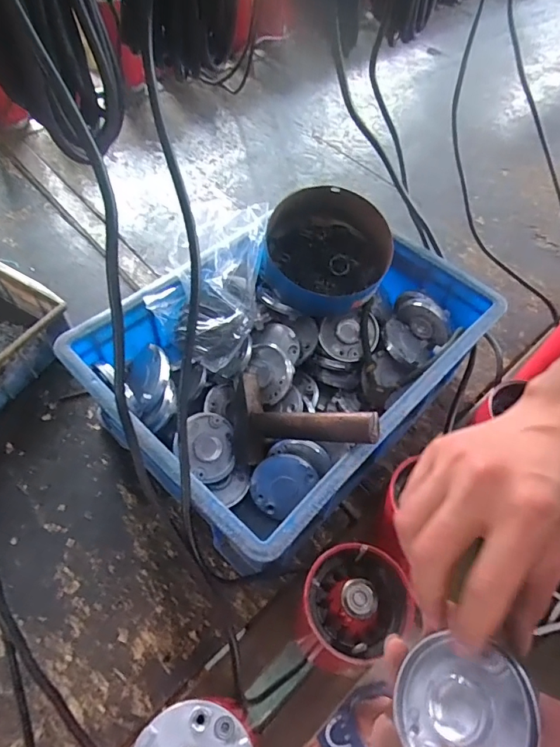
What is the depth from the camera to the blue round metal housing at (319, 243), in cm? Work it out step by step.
Edge pixels: (263, 253), (393, 253)
Physical span across the view ≈ 15.2 cm
Span in the image = 393 − 263 = 130 px
Focal length ≈ 460 px
Depth = focal length × physical span / span in the image = 460 × 15.2 / 130 = 53.8 cm
